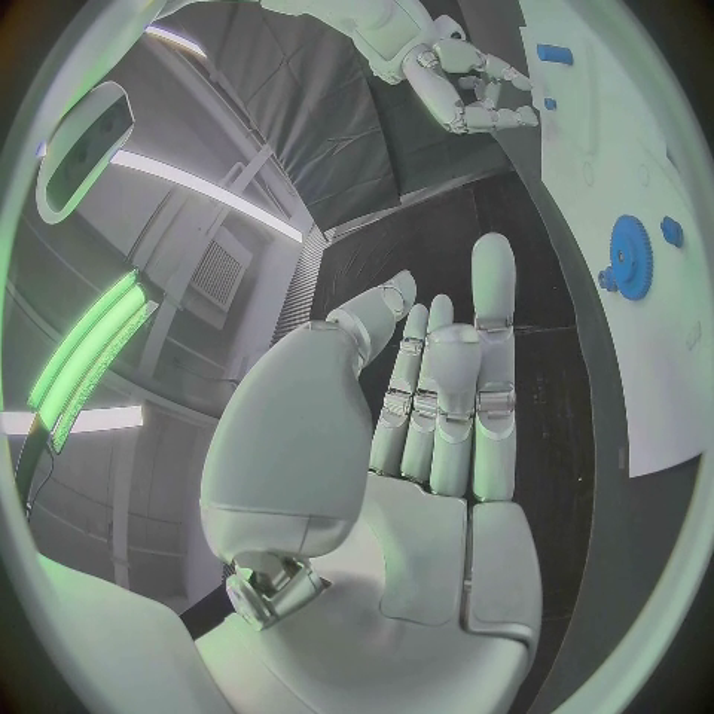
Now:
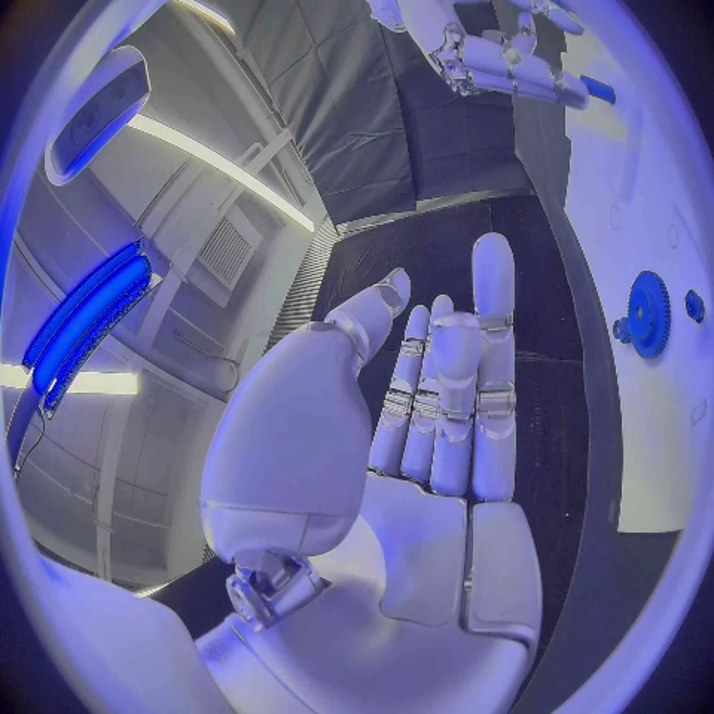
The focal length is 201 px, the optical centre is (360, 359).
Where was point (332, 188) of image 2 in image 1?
[316, 196]
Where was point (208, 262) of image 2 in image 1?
[202, 286]
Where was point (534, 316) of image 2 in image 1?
[526, 289]
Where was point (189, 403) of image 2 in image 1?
[195, 429]
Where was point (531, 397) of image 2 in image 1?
[532, 369]
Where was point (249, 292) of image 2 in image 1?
[244, 310]
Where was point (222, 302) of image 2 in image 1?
[218, 324]
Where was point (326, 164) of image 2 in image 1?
[308, 173]
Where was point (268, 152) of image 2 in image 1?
[250, 170]
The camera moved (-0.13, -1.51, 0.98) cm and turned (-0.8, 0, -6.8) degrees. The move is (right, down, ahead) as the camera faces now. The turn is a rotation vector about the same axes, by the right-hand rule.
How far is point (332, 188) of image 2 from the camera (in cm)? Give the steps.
In image 1: (316, 196)
Lens distortion: too large to triangulate
Depth by eye ≈ 104.4 cm
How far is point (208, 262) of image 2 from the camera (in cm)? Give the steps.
In image 1: (202, 286)
Lens distortion: too large to triangulate
Depth by eye ≈ 136.8 cm
